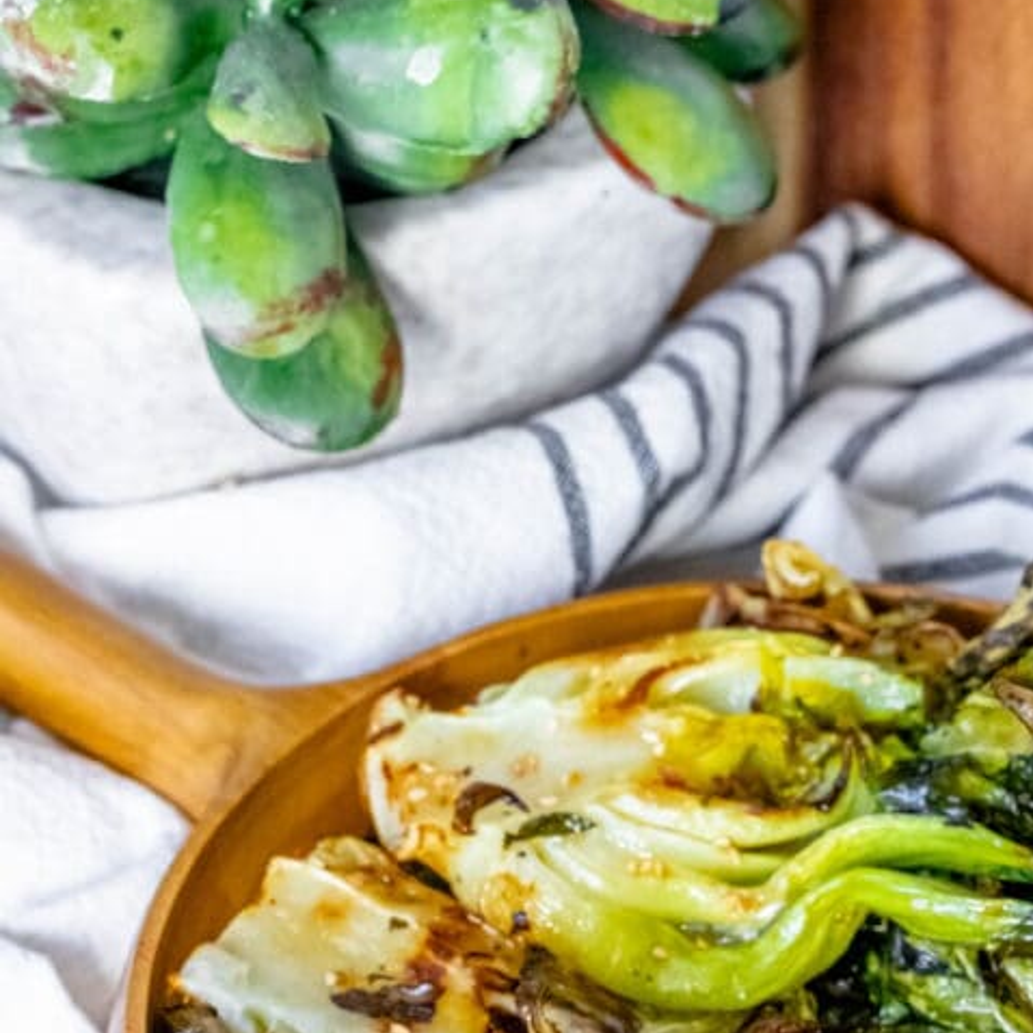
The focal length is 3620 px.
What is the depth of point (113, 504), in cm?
75.3
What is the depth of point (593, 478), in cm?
76.5
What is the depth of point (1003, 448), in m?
0.819
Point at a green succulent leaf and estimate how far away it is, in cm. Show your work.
Location: (448, 52)
Edges: (320, 59), (575, 44)
Span in pixels = √((575 − 320)² + (59 − 44)²) = 255 px
Real span ≈ 4.6 cm
Distance = focal length × real span ÷ span in pixels = 3620 × 4.6 ÷ 255 = 65.3 cm
